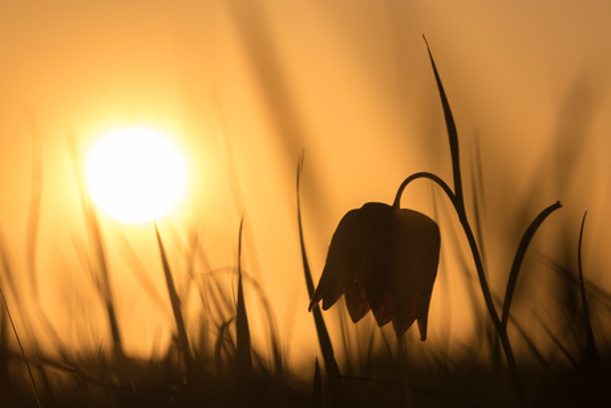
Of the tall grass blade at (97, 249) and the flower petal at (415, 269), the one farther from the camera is the tall grass blade.
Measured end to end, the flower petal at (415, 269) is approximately 0.039 m.
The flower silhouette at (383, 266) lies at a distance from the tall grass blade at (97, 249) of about 0.118 m.
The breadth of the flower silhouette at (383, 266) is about 0.037 m.
